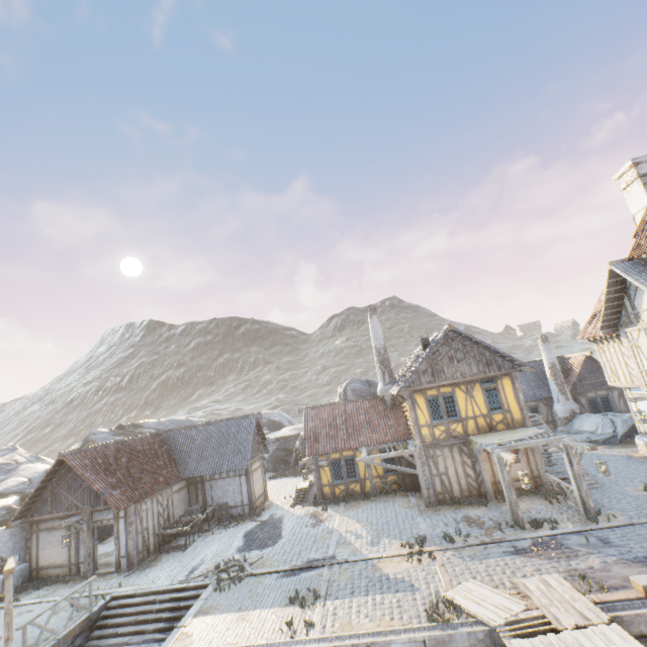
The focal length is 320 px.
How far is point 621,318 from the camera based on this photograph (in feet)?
52.5

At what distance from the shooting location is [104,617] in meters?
12.9

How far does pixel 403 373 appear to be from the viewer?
2156cm

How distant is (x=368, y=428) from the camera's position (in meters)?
21.3

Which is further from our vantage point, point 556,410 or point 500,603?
point 556,410

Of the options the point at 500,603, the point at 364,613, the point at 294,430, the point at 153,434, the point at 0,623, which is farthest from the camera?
the point at 294,430

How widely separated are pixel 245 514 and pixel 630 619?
18.3 metres

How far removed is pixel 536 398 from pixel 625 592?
67.9 ft

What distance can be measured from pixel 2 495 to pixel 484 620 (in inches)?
1259

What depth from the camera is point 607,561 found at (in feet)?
33.0

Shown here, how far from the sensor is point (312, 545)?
48.4 ft

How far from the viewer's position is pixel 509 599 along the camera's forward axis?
8922 millimetres

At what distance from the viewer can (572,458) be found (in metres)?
13.1

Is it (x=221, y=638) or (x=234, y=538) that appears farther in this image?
(x=234, y=538)

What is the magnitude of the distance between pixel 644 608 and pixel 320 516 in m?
13.5

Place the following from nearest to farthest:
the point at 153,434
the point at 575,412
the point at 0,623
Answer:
the point at 0,623, the point at 153,434, the point at 575,412

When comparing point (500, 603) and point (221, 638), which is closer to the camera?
point (500, 603)

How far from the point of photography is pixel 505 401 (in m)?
17.1

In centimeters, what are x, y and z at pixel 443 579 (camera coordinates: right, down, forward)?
(393, 840, 1060)

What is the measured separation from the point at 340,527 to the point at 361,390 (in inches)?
583

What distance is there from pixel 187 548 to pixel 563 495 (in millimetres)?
18640

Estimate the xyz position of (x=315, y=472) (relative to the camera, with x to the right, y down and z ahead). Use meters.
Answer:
(-0.48, 9.46, 20.53)

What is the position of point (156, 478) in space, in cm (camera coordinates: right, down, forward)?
(-975, 905, 1886)
